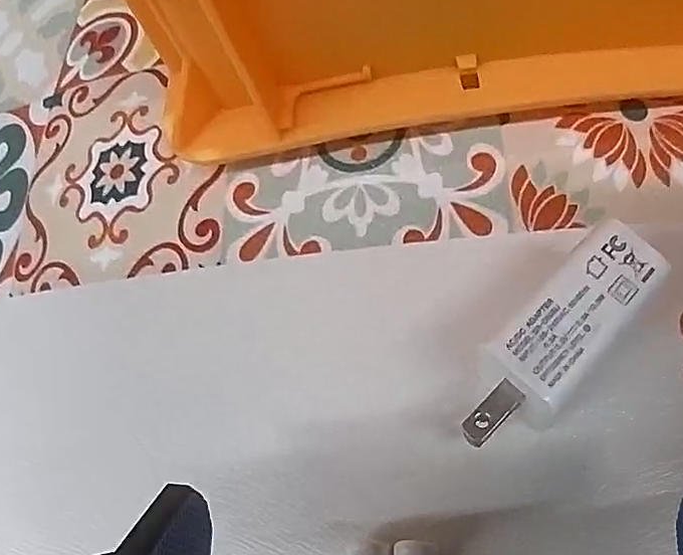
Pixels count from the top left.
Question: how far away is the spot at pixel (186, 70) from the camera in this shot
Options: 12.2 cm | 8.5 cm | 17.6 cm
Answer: 17.6 cm

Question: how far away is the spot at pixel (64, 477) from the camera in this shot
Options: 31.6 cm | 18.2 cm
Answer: 18.2 cm

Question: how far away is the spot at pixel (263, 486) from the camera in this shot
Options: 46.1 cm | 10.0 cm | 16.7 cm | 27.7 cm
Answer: 16.7 cm

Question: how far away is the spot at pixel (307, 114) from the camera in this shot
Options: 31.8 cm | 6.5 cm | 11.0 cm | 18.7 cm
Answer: 18.7 cm

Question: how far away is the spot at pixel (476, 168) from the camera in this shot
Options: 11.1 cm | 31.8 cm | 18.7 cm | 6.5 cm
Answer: 18.7 cm

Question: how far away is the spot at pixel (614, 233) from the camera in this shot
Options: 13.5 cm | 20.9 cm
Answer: 13.5 cm

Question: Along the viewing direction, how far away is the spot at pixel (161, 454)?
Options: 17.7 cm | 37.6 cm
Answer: 17.7 cm

